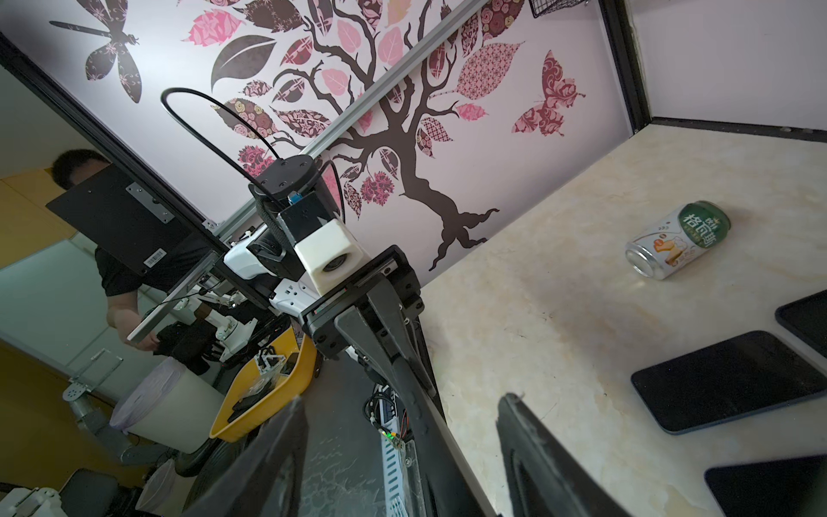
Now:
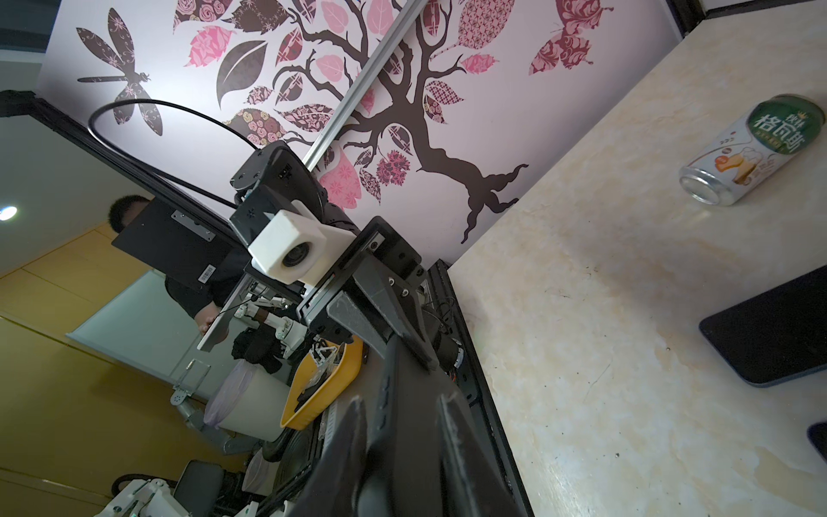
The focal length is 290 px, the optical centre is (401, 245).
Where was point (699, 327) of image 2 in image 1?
[631, 379]
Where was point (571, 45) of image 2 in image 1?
[549, 116]
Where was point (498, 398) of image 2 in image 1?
[452, 425]
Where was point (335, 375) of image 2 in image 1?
[283, 386]
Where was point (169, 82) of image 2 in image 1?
[160, 51]
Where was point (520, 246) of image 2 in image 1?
[485, 283]
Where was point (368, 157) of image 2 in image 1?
[355, 172]
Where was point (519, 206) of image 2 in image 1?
[487, 246]
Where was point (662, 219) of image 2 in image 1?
[608, 282]
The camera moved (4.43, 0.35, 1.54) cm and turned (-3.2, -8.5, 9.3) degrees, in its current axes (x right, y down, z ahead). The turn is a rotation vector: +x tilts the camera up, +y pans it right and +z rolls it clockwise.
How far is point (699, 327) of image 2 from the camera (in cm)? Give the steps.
Match in image 1: (631, 379)
Lens distortion: small, but non-square pixels can throw off triangulation
Estimated depth ≈ 31.3 cm
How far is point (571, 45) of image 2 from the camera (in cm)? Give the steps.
Match in image 1: (549, 116)
Lens distortion: small, but non-square pixels can throw off triangulation
Estimated depth ≈ 63.2 cm
